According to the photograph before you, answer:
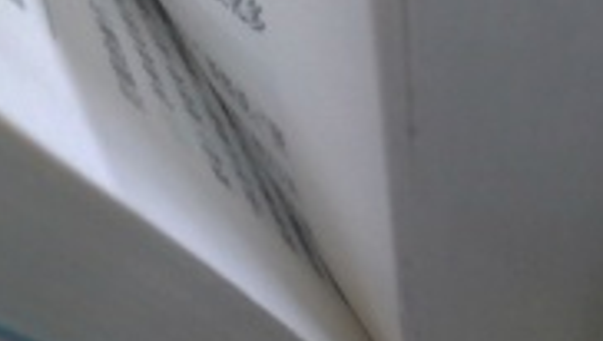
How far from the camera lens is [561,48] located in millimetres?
52

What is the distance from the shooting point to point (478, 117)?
55mm

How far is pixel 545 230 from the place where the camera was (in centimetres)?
6.2

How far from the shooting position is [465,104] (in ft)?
0.177

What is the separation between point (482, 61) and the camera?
52mm

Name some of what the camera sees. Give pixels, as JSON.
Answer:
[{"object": "fanned pages", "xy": [157, 160]}]

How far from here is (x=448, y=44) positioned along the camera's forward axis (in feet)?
0.168

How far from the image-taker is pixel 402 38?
5.1 centimetres
